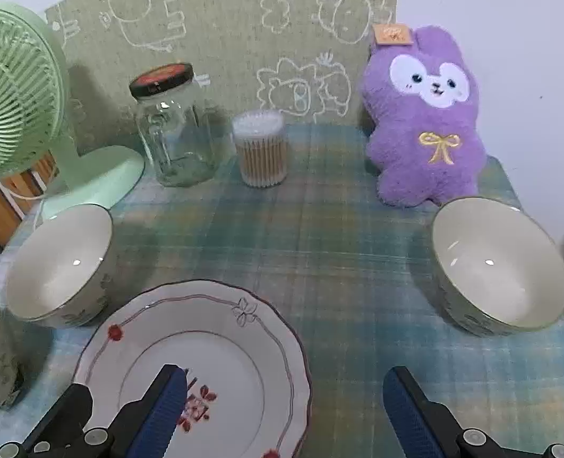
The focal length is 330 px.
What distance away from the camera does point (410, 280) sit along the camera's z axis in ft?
0.89

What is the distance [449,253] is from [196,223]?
0.814 ft

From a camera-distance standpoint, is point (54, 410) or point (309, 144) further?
point (309, 144)

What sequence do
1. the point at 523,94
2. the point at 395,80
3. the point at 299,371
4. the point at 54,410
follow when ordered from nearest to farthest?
the point at 54,410 → the point at 299,371 → the point at 395,80 → the point at 523,94

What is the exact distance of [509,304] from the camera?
22.5 cm

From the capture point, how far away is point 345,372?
0.22m

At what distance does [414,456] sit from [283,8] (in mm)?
433

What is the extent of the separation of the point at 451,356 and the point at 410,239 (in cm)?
12.4

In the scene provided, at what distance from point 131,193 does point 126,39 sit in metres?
0.23

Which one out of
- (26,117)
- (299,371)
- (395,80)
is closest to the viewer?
(299,371)

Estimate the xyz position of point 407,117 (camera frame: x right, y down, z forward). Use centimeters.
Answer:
(12.3, -11.7, 30.0)

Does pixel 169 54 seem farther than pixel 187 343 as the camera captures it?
Yes

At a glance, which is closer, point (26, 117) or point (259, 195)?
point (26, 117)

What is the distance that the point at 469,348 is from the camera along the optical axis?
22.0 cm

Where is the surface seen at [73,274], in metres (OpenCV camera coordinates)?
(-0.207, 0.036, 0.276)

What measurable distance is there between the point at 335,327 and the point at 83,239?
246mm

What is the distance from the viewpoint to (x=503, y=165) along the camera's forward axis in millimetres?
430

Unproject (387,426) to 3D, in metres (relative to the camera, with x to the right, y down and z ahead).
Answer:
(0.074, 0.132, 0.186)

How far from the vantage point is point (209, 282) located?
9.65 inches

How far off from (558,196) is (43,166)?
94.4cm

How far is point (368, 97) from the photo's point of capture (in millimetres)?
335

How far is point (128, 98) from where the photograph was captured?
44.6cm

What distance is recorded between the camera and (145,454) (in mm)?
65
